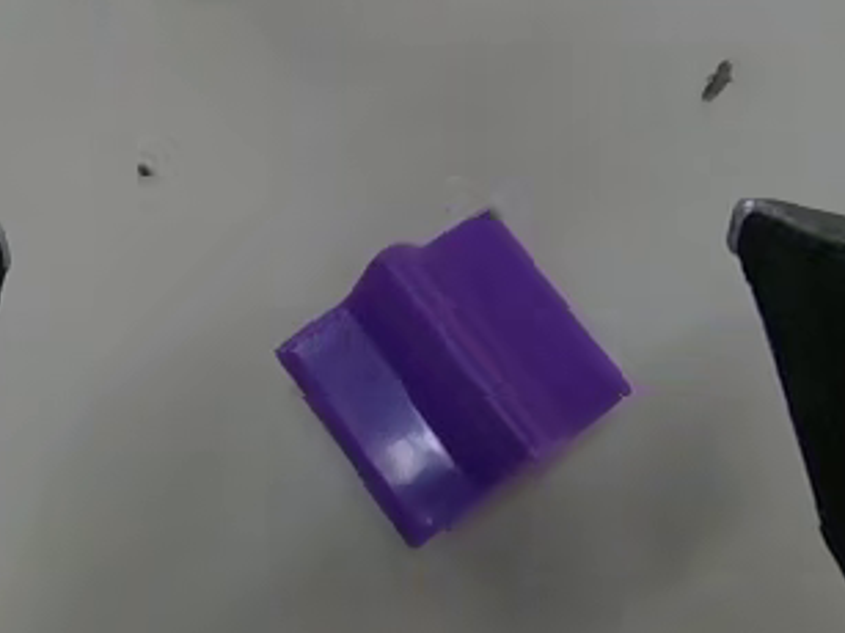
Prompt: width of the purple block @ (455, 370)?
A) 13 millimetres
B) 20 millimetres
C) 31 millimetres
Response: C

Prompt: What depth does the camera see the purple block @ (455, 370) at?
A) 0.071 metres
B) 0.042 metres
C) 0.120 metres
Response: C

